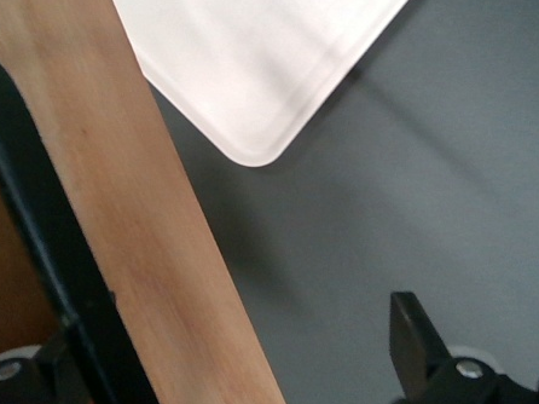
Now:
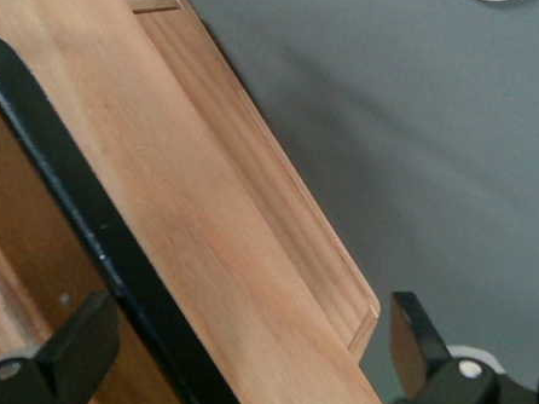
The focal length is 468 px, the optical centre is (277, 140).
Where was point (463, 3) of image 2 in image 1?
[223, 155]
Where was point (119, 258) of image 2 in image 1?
moved
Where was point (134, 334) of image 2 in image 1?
moved
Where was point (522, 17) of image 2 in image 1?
[262, 179]
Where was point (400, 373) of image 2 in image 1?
on the gripper
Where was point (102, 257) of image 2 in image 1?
moved
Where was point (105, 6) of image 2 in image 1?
moved
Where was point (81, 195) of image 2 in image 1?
moved
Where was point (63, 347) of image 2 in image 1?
on the gripper
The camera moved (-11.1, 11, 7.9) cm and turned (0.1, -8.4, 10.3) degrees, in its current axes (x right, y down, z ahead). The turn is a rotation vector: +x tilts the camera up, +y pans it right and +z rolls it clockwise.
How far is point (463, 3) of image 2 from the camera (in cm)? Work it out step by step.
In image 1: (223, 155)
Lens distortion: small
With the camera's turn undone = (223, 155) rotated by (-0.1, 8.4, -10.3) degrees = (295, 159)
Disparity in x = 295 - 463 = -168 px
Pixels from centre = 295 - 277 = 18 px
Depth = (focal length × move right - pixels from centre × move ahead) / disparity = (468 × (-11.1) - 18 × 7.9) / (-168) = (-5194.8 - 142.2) / (-168) = -5337 / (-168) = 31.8 cm
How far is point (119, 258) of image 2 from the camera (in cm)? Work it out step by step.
In image 1: it moved, so can't triangulate
Depth ≈ 13.9 cm
